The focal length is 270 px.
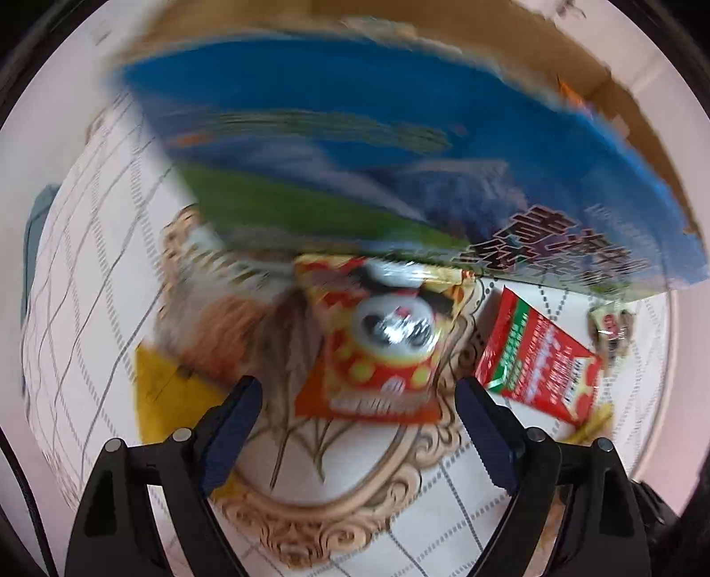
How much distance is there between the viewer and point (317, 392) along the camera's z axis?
13.3 cm

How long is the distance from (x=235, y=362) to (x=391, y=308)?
86 mm

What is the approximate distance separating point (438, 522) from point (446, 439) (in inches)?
2.73

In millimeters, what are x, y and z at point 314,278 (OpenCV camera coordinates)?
(-19, -5, 125)

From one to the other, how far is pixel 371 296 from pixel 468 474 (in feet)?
0.41

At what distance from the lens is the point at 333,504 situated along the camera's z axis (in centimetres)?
12.7

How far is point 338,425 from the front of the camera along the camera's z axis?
0.13 meters

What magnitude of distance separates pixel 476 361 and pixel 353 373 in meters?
0.07

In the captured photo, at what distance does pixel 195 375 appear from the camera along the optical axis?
0.420ft

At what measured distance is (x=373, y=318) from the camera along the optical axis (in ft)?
0.39

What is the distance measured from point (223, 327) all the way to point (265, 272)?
37mm

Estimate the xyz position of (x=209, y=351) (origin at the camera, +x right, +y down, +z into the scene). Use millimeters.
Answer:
(-80, 34, 132)

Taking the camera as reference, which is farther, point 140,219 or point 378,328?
point 140,219

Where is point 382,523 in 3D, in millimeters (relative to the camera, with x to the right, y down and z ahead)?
(17, 149, 126)

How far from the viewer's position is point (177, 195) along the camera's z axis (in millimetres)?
154

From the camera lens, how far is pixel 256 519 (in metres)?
0.12

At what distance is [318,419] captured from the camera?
13.4 cm

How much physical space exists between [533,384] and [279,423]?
0.15 meters

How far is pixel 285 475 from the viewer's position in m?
0.13
